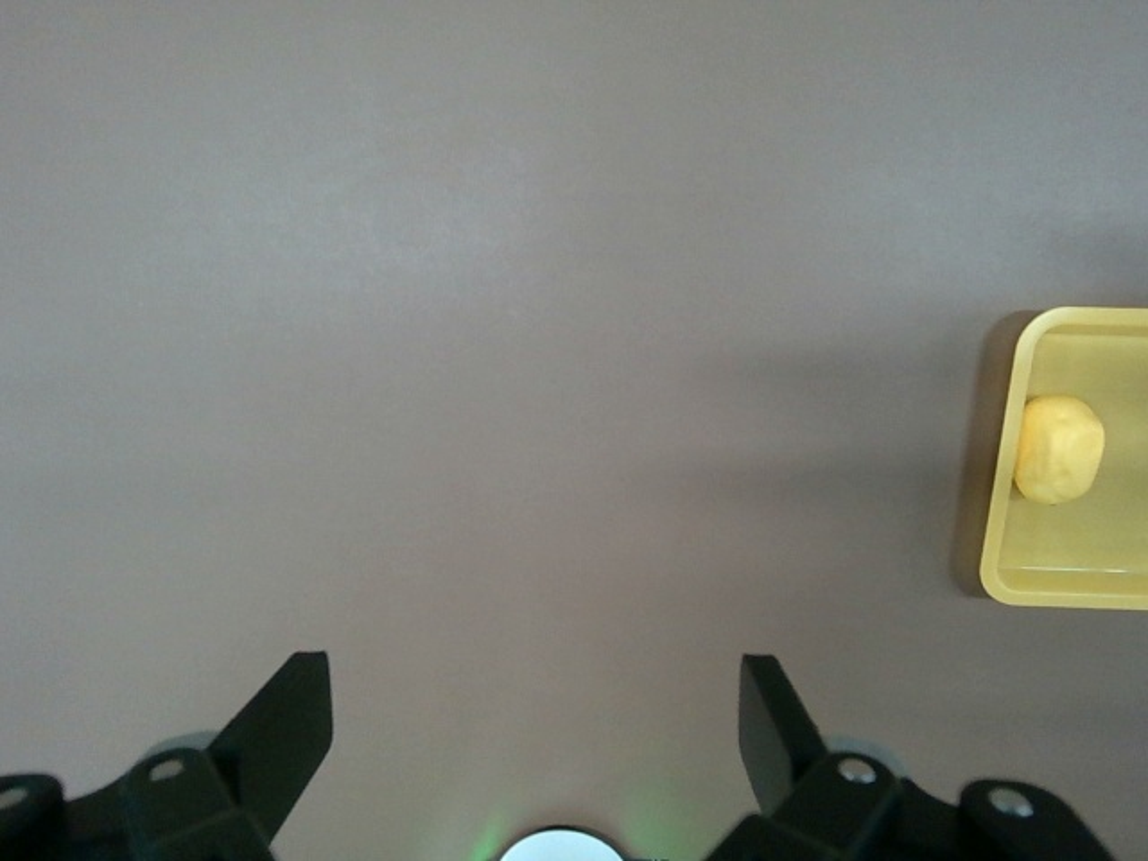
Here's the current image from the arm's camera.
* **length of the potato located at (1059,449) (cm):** 9.1
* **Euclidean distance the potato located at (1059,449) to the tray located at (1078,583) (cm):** 14.4
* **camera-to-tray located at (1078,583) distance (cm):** 61.6
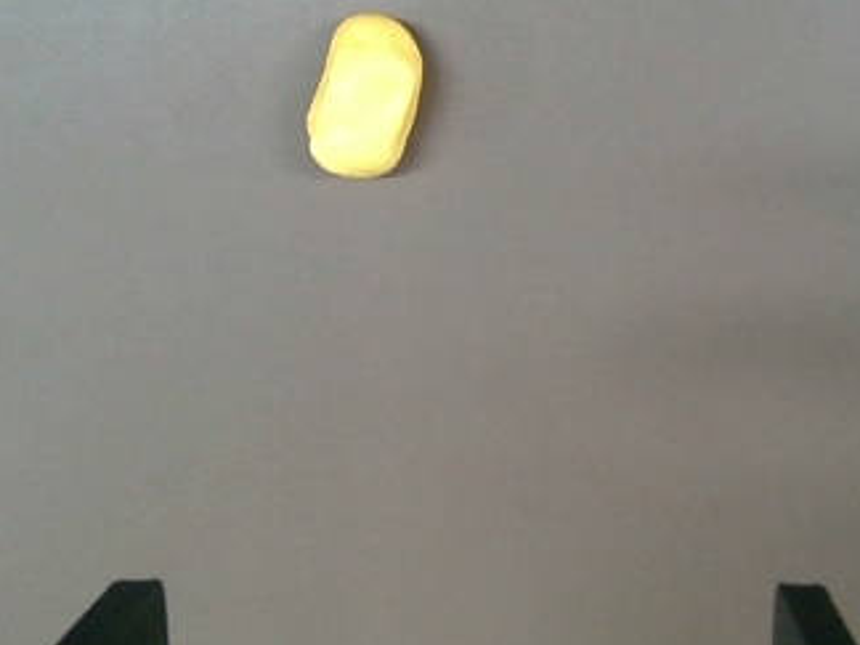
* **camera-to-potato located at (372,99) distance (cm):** 56.2
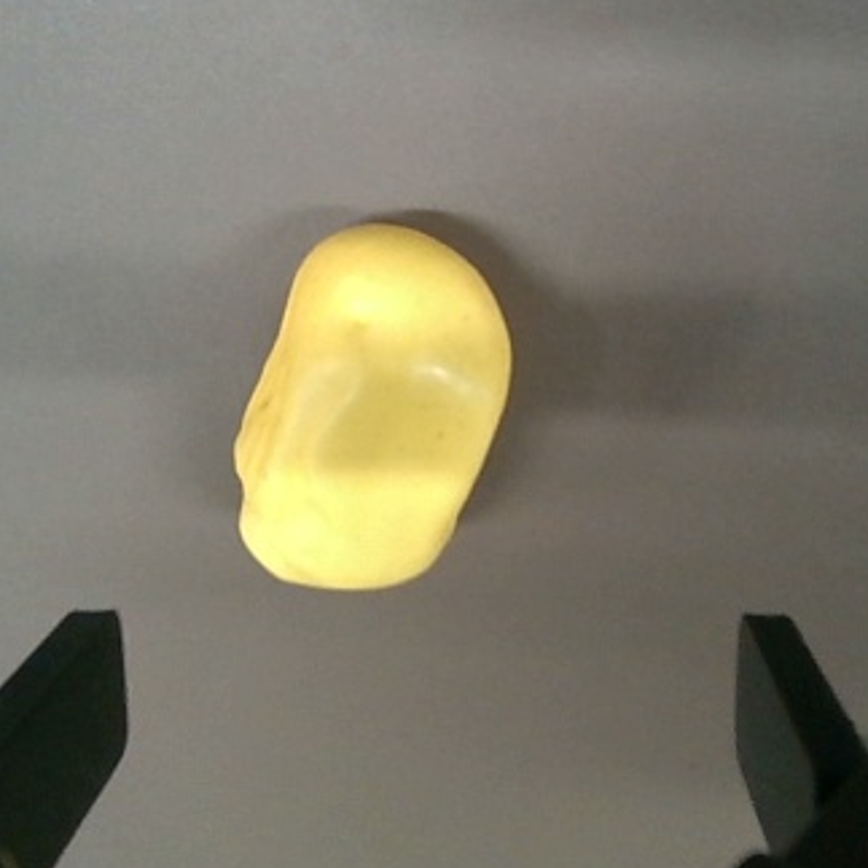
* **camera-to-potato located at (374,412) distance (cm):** 21.8
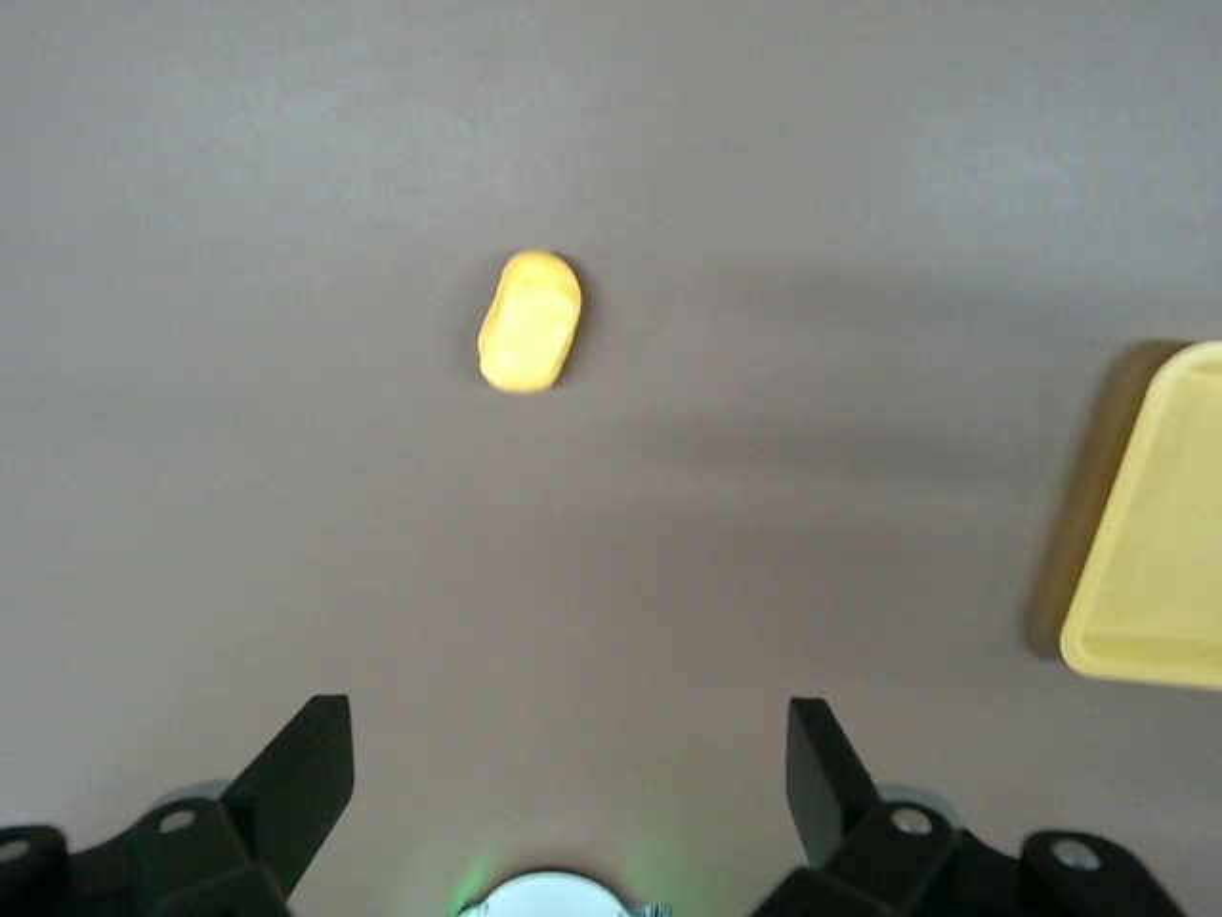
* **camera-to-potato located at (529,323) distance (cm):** 45.9
